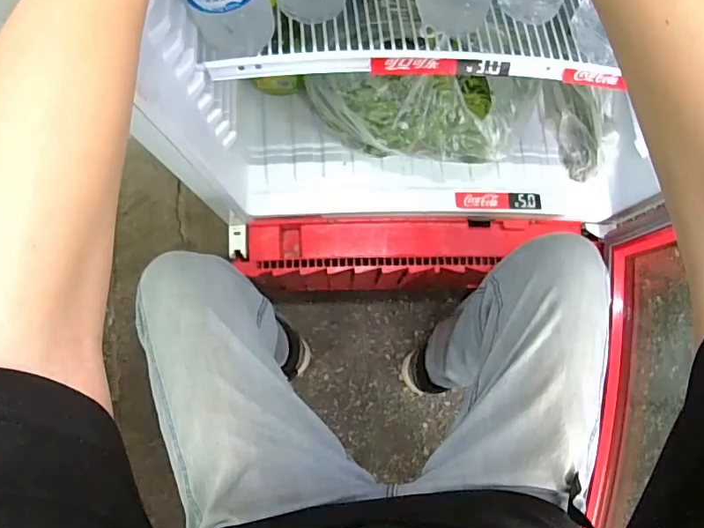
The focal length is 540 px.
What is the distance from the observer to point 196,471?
0.502 m

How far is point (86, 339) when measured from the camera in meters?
0.183

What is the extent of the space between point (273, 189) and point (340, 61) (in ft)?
1.023

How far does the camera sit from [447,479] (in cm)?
52.9

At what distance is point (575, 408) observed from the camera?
525 millimetres

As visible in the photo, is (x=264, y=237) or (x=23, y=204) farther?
(x=264, y=237)

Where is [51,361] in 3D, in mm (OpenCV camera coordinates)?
(-100, 31, 159)

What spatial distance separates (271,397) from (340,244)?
0.311 m

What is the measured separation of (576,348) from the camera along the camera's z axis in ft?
1.768

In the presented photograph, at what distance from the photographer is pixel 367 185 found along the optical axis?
74.6 centimetres

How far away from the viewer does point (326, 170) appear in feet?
2.447

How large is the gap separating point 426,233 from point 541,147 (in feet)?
0.725

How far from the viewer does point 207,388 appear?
0.513 m

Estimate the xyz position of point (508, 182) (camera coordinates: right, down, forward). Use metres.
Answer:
(0.224, -0.118, 0.743)

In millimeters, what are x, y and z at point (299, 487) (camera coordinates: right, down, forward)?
(-49, 228, 521)

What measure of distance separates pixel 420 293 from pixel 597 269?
55.6 centimetres

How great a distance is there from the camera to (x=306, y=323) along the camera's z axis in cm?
107.4

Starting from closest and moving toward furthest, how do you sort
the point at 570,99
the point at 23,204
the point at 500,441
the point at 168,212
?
the point at 23,204 < the point at 500,441 < the point at 570,99 < the point at 168,212

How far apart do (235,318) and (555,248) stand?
1.191ft

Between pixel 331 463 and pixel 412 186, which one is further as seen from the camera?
pixel 412 186

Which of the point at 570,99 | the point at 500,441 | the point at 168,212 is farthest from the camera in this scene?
the point at 168,212

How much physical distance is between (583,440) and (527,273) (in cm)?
19.2
